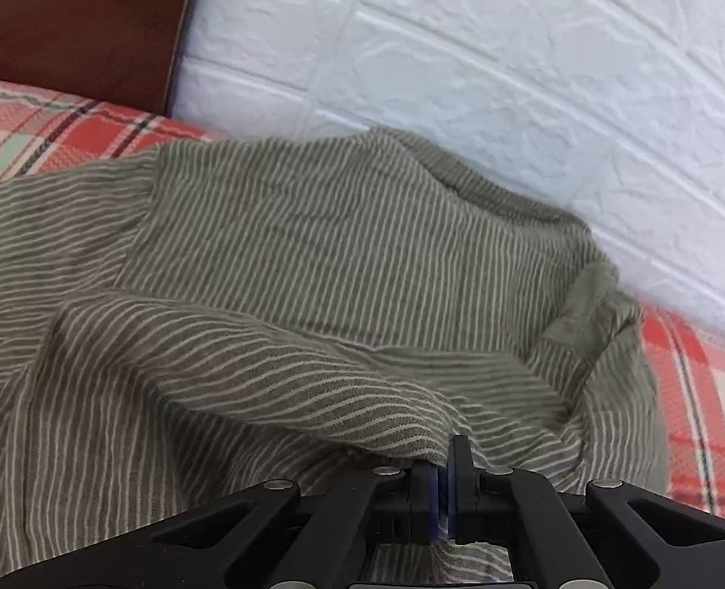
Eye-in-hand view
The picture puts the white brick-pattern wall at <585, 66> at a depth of twenty-eight centimetres.
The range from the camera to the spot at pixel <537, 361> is twenty-four centimetres.
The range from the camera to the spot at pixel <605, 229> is thirty-six centimetres.
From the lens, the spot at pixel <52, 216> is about twenty centimetres away.
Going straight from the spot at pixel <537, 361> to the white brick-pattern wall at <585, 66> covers nineteen centimetres.
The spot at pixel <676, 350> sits thirty-two centimetres from the camera.
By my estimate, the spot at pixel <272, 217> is twenty-four centimetres from the camera.
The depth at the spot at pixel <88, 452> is sixteen centimetres.
